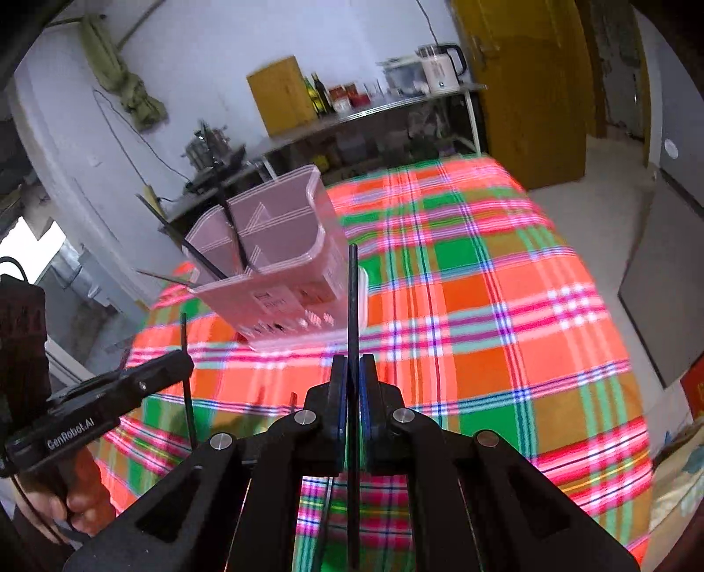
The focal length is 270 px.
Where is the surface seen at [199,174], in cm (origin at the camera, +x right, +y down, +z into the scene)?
(-80.5, -64.2, 117.7)

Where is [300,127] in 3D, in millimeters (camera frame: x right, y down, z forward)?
(-265, -902, 1236)

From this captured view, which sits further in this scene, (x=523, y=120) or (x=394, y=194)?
(x=523, y=120)

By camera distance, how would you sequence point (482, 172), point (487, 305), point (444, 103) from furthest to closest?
point (444, 103) > point (482, 172) > point (487, 305)

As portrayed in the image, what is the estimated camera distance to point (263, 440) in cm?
6.8

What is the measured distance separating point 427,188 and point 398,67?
1149 mm

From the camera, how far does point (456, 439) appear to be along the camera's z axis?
6.8cm

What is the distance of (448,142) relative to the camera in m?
1.312

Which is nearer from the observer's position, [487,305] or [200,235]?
[487,305]

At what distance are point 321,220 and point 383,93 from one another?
152.4 cm

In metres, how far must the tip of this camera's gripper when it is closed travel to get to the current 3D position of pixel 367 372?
0.026

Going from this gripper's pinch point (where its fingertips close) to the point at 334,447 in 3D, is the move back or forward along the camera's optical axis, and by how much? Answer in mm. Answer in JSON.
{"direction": "back", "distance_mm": 61}

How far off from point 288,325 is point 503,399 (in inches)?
8.05

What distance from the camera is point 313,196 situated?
7.65 inches

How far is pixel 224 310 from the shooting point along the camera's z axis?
25.1cm

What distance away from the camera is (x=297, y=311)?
0.795 ft

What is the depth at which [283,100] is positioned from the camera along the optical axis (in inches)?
47.49

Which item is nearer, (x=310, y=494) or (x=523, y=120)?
(x=310, y=494)

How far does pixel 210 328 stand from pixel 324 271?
24.1 cm

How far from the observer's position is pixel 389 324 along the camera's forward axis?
0.258 meters

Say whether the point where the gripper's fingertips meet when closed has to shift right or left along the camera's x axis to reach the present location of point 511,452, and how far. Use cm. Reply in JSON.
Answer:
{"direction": "right", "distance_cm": 4.5}

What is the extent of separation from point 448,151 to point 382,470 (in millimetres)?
1564

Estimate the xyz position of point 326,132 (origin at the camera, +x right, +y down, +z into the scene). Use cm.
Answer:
(-13.4, -91.9, 132.3)

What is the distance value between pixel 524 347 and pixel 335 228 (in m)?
0.194

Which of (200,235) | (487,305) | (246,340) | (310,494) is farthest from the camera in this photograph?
(246,340)

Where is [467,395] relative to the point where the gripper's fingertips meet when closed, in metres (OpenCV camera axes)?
(0.089, 0.040, 0.054)

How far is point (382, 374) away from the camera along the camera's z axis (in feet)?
0.739
